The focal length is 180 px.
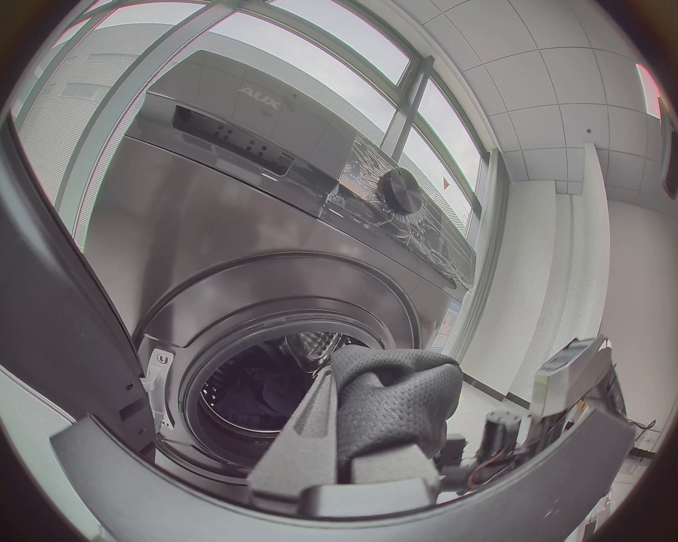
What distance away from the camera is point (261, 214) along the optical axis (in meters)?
0.149

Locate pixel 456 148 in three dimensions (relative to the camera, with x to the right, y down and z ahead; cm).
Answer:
(120.7, -124.6, 146.5)

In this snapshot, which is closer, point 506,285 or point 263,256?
point 263,256

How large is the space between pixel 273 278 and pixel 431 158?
1.709 meters

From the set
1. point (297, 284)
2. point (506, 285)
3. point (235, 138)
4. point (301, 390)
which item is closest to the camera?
point (235, 138)

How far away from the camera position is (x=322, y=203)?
16.8cm

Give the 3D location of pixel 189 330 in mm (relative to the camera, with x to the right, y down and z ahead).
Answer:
(-144, 59, 142)

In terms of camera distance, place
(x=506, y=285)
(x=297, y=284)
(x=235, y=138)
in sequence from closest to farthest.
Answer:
(x=235, y=138)
(x=297, y=284)
(x=506, y=285)

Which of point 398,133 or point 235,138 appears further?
point 398,133

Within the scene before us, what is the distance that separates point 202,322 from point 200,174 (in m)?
0.134

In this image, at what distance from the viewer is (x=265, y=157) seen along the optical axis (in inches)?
5.41

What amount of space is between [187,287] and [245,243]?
0.067 m

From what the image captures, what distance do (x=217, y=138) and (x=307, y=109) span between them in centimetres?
9.0

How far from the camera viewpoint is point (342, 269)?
20.3 cm

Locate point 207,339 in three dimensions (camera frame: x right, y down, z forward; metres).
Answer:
(-0.129, 0.069, 0.151)

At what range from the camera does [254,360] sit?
1.487 feet

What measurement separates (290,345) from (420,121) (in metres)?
1.710

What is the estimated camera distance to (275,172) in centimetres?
14.5

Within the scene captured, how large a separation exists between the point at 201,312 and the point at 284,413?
1.165 ft

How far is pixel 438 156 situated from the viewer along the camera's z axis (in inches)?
52.45

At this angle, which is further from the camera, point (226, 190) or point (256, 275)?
point (256, 275)

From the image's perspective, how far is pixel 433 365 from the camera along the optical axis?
73 millimetres

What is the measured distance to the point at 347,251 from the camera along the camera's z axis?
19.4cm
